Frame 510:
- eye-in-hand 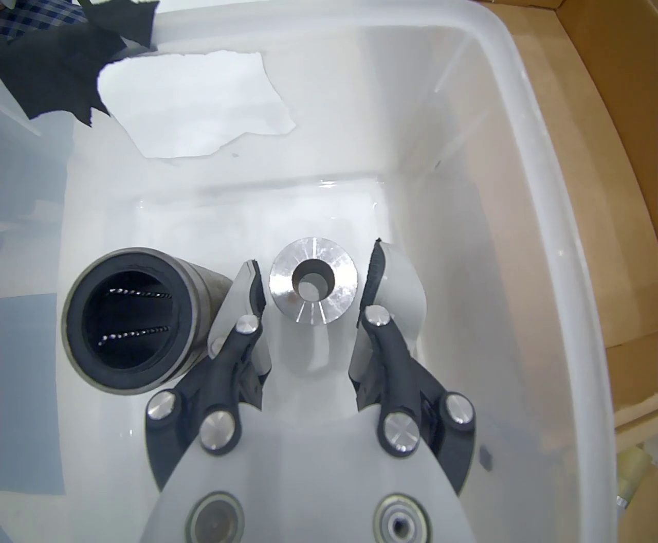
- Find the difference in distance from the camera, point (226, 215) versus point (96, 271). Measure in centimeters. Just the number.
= 7.5
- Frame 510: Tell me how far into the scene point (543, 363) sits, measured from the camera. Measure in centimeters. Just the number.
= 6.4
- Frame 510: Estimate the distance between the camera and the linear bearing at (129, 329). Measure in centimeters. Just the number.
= 9.8
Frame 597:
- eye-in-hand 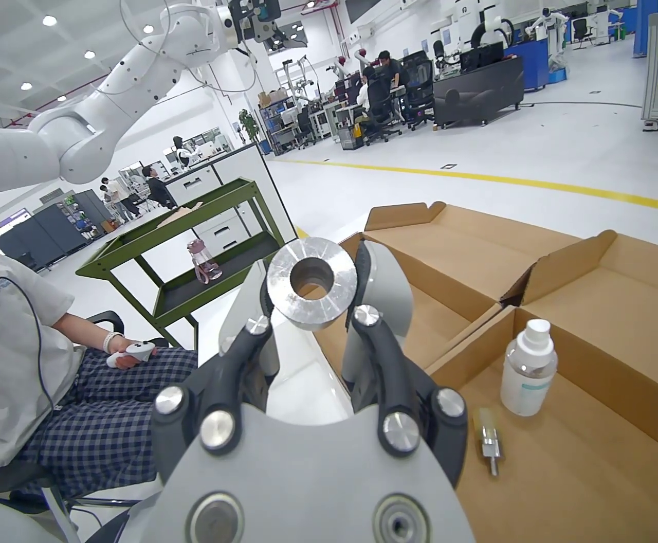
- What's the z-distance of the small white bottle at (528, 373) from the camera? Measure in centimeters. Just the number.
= 19.8
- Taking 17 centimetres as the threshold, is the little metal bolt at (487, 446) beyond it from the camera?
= yes
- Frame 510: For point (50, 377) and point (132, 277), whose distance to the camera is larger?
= point (50, 377)
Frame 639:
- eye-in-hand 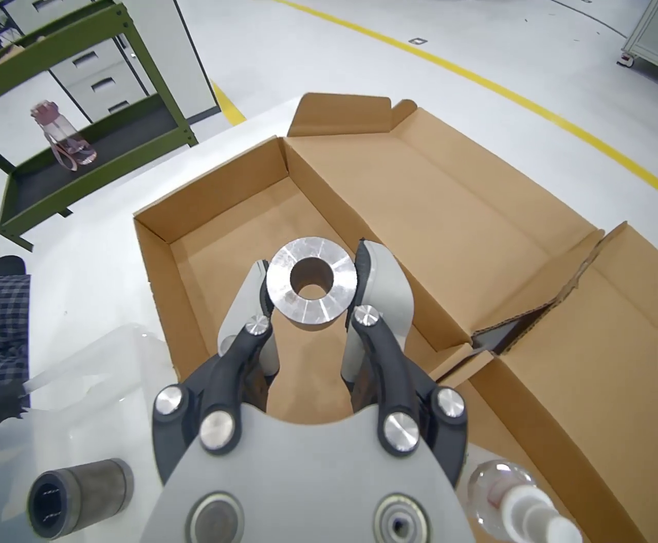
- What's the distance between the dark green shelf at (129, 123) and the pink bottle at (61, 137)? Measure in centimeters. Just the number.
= 22.4
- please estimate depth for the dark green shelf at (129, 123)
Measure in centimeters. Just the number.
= 90.3
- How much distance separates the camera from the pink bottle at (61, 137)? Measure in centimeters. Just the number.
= 76.7
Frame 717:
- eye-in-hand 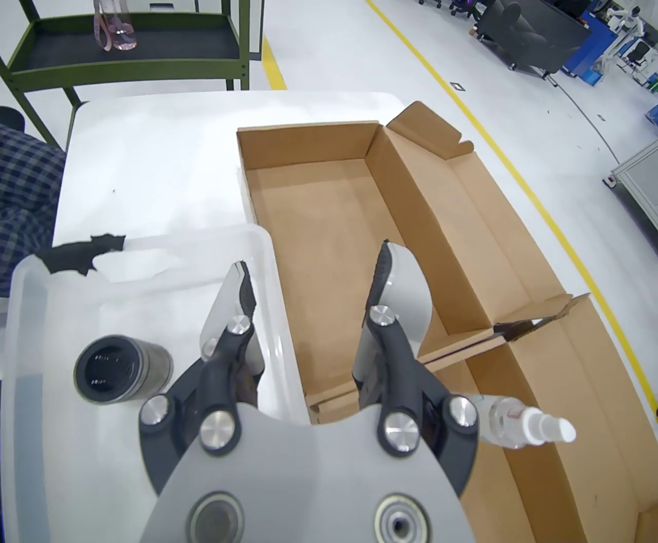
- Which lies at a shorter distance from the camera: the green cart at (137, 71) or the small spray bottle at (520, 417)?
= small spray bottle
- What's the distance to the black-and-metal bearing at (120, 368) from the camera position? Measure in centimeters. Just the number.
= 18.9
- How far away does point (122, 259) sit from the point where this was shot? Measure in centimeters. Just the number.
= 20.5
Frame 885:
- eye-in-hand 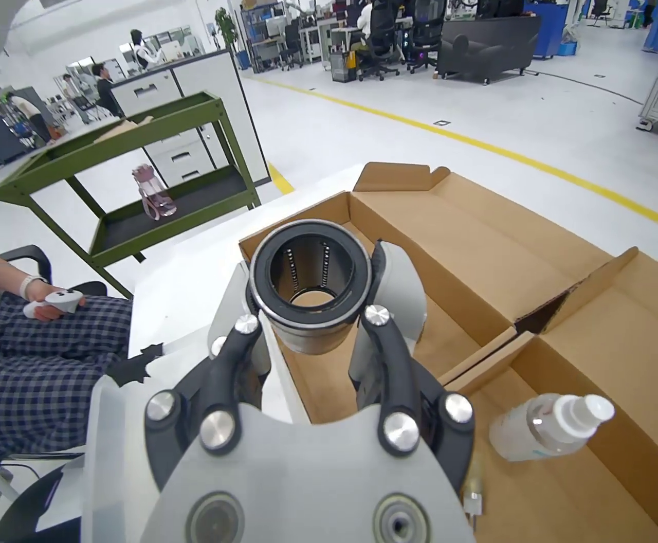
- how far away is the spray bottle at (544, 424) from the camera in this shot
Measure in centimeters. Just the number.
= 14.5
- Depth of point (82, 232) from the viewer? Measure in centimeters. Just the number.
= 205.4
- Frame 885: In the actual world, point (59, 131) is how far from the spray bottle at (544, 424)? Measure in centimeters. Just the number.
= 690.7
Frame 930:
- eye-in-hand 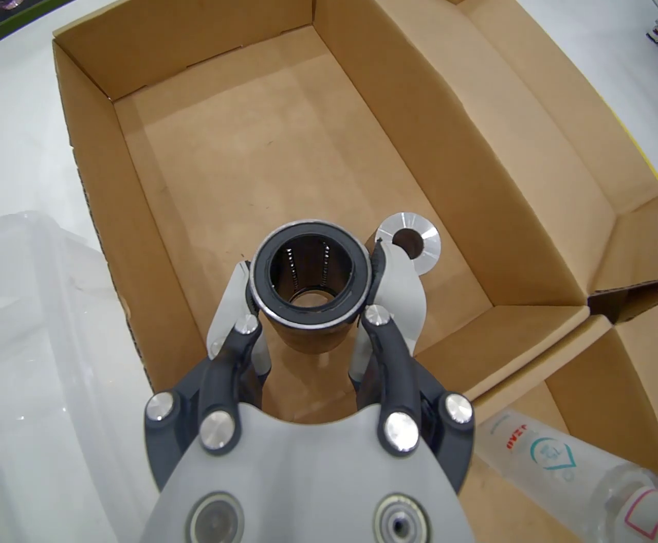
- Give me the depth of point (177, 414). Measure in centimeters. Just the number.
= 6.5
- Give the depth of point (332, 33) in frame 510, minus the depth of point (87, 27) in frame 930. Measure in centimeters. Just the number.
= -7.7
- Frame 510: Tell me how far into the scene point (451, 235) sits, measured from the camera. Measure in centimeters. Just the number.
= 10.6
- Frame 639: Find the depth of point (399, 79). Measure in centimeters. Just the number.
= 156.4
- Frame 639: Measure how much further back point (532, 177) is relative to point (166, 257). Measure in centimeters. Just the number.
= 73.3
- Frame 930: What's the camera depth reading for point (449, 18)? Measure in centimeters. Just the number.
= 21.1
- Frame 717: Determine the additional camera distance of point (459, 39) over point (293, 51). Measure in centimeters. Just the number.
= 89.5
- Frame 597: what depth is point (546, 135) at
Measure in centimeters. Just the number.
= 216.7
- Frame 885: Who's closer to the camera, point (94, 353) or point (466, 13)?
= point (94, 353)
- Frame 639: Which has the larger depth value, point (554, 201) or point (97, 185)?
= point (97, 185)
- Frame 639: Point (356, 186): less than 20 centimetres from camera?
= no
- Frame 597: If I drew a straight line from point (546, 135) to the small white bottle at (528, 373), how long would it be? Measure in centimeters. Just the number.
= 312.4
